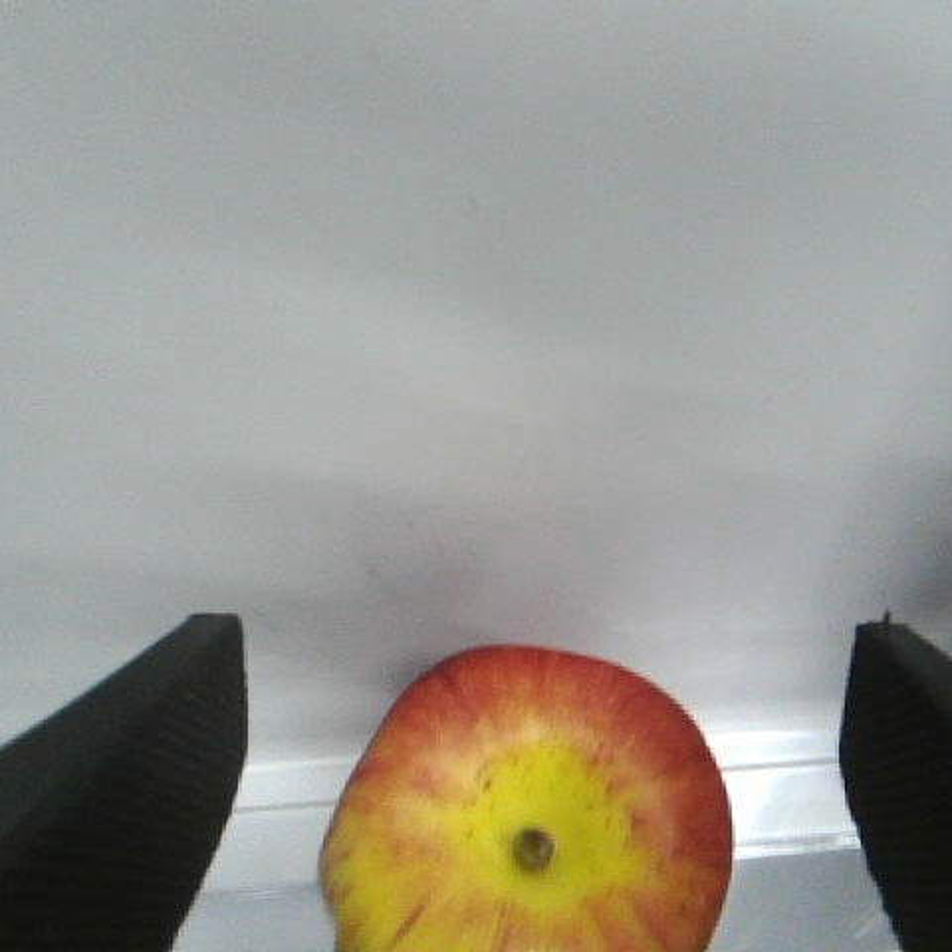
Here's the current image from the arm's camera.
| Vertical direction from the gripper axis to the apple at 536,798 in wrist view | down |
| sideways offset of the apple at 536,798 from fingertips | left 0.3 cm |
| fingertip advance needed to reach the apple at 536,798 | 3.6 cm |
